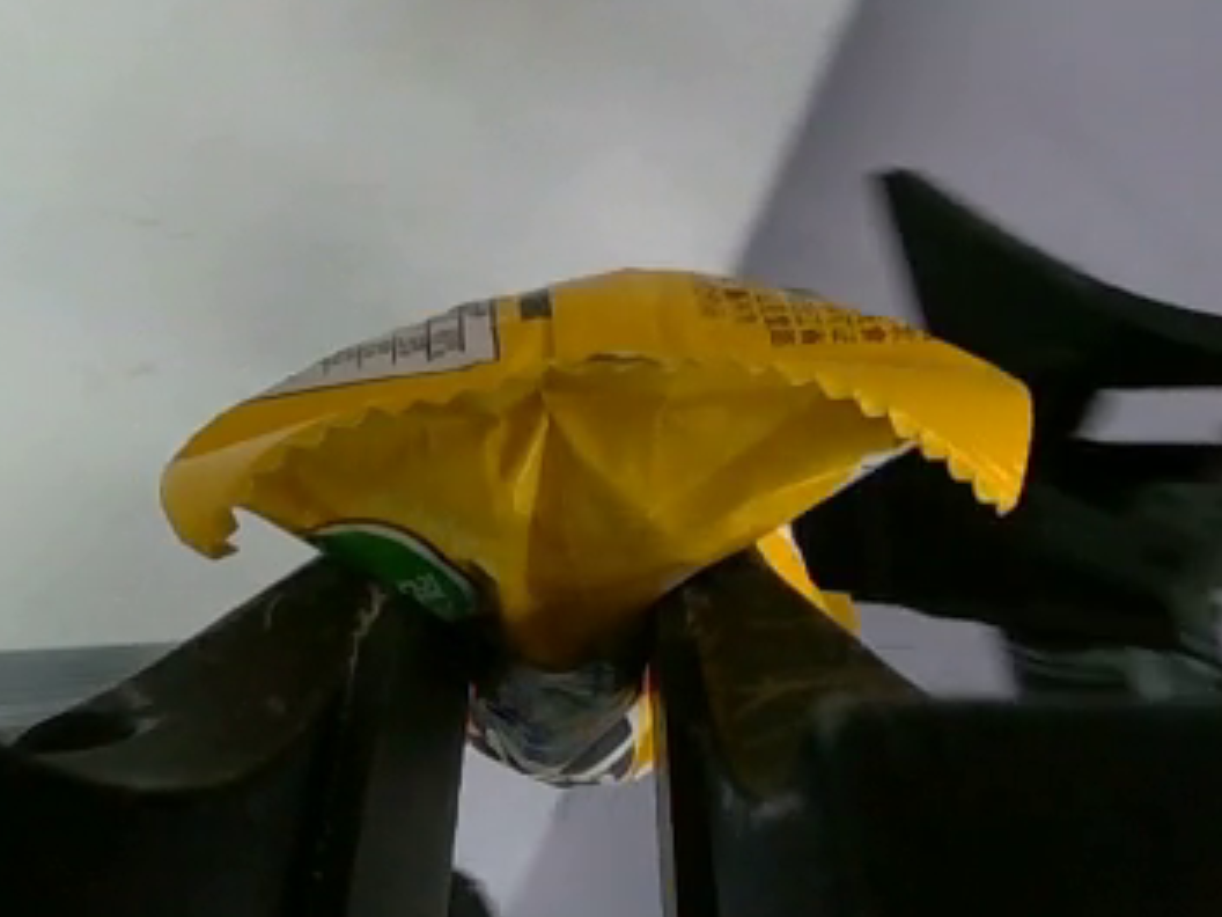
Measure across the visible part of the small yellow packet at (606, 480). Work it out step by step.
Real size ≈ 2.5 cm
Edge pixels: (537, 293), (651, 602)
Apparent size = sqrt((651 - 537)^2 + (602 - 293)^2) = 329 px
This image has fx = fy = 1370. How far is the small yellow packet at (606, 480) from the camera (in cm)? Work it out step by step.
Distance = focal length * real size / apparent size = 1370 * 2.5 / 329 = 10.4 cm
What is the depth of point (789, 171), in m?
0.751
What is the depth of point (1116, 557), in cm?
31.0
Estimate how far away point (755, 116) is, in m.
0.661
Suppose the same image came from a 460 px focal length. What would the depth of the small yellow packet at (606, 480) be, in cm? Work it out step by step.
Distance = focal length * real size / apparent size = 460 * 2.5 / 329 = 3.5 cm
